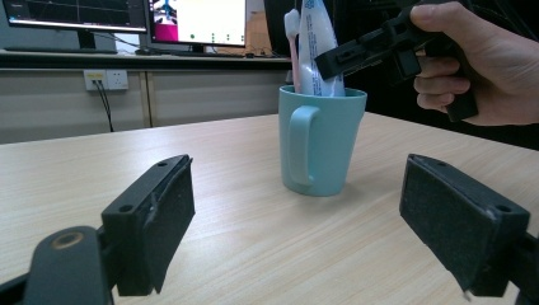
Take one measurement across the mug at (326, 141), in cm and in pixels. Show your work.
Real size ≈ 7.1 cm
Edges: (280, 139), (353, 143)
Apparent size = √((353 − 280)² + (143 − 139)²) = 73 px
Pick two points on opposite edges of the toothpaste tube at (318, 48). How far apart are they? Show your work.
Real size ≈ 3.4 cm
Edges: (299, 50), (335, 47)
Apparent size = √((335 − 299)² + (50 − 47)²) = 36 px
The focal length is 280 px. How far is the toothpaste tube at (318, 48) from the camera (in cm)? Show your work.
Distance = focal length × real size ÷ apparent size = 280 × 3.4 ÷ 36 = 26.4 cm
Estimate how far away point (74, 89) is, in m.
1.165
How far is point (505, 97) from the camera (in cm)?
22.9
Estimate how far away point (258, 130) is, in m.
0.501
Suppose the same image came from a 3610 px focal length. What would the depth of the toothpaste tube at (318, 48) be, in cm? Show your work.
Distance = focal length × real size ÷ apparent size = 3610 × 3.4 ÷ 36 = 340.9 cm
